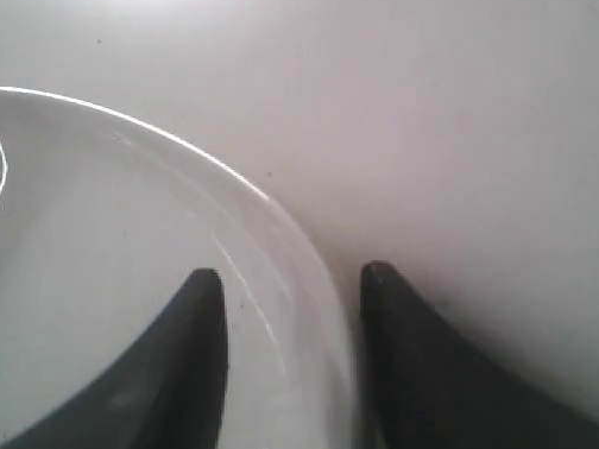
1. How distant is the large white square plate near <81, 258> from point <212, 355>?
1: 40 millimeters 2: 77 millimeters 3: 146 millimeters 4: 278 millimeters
2
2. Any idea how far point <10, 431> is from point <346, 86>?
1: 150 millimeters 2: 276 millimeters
1
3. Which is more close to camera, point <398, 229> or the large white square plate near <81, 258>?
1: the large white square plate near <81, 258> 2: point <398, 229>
2
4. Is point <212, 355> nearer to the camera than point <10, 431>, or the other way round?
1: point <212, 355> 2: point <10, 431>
1
